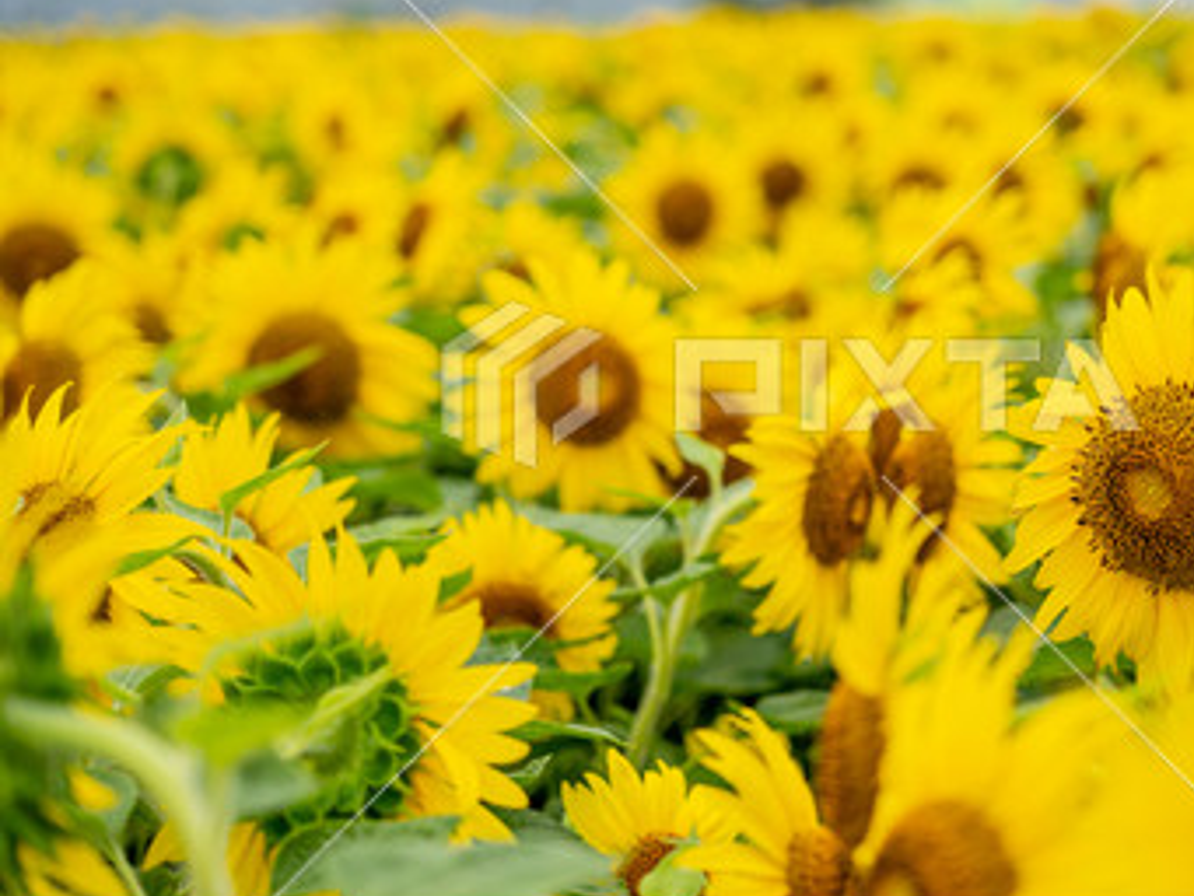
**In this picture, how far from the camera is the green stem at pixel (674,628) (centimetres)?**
142cm

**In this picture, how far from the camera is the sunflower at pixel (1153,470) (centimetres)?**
118cm

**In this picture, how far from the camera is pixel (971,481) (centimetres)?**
144cm

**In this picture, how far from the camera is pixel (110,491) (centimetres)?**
116cm

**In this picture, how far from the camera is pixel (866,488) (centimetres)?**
144cm

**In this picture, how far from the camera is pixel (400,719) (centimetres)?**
111cm

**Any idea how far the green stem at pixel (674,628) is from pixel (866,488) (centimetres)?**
13cm

